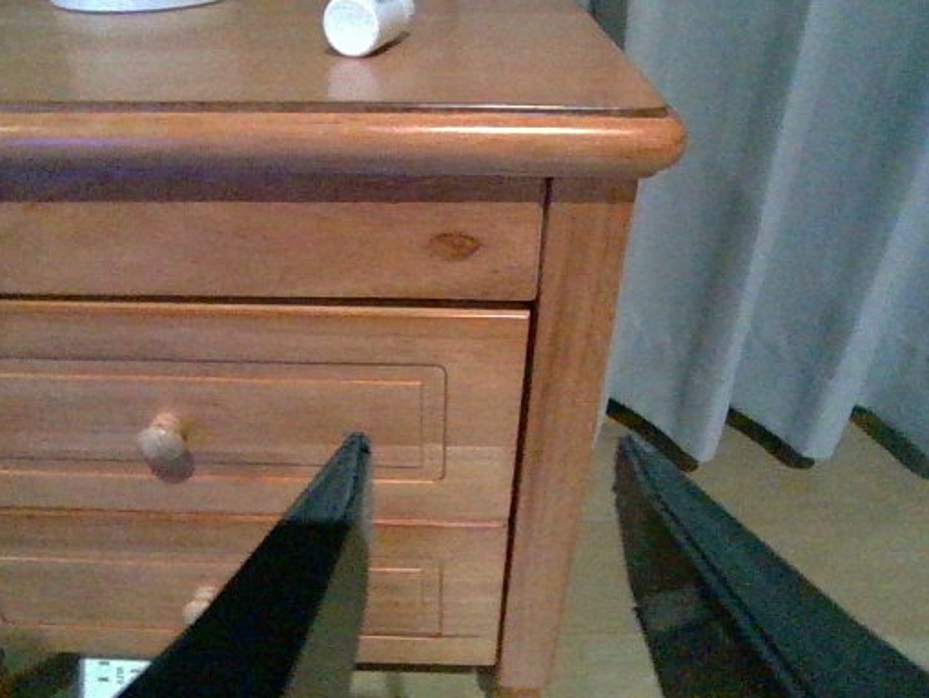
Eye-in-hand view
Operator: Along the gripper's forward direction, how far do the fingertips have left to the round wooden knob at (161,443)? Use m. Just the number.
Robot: 0.214
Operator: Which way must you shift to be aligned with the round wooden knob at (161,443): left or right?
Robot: left
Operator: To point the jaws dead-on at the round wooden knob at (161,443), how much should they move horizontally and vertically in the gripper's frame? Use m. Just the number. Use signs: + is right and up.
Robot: [-0.150, -0.186]
